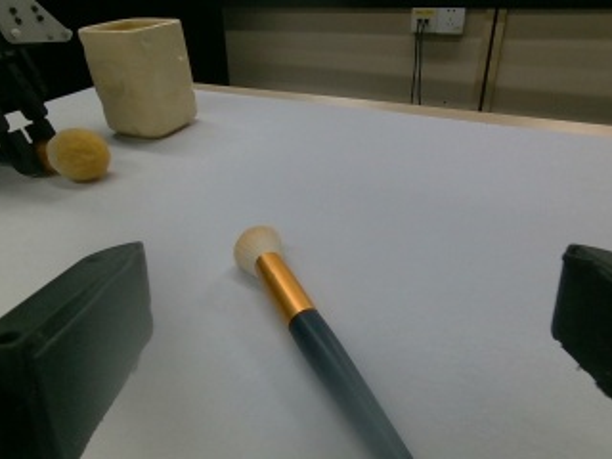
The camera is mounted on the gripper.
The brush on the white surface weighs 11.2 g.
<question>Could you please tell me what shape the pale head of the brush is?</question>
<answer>The head of the brush is rounded, like a small dome.</answer>
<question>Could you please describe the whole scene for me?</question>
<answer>A brush with a pale tip, a copper-coloured band and a dark handle rests on a white surface between two dark gripper fingers. A cream cup stands at the back left, near a yellow rounded object and part of some dark equipment. A wall socket with cables hanging from it can be seen in the background.</answer>
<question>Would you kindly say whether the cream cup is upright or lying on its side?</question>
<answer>It is upright.</answer>
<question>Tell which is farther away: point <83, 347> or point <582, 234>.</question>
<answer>point <582, 234></answer>
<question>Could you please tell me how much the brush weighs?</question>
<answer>11.2 g</answer>
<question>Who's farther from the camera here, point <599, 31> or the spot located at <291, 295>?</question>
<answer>point <599, 31></answer>
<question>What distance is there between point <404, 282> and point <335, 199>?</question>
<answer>10.3cm</answer>
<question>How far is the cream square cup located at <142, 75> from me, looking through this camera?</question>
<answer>40.5cm</answer>
